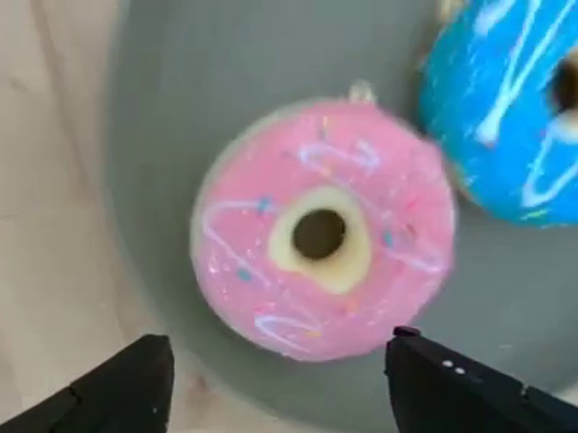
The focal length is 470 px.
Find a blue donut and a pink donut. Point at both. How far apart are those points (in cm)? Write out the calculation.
Blue donut: pixel (559, 102), depth ≈ 12.9 cm
Pink donut: pixel (322, 231), depth ≈ 13.8 cm
Offset across the image ≈ 7.3 cm
Depth offset = 13.8 - 12.9 = 0.9 cm
Straight-line distance = sqrt(offset across the image^2 + depth offset^2) = sqrt(7.3^2 + 0.9^2) = 7.4 cm
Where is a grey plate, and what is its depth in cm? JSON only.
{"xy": [204, 88], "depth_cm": 15.0}
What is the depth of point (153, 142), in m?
0.16
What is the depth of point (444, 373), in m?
0.08
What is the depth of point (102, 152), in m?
0.16
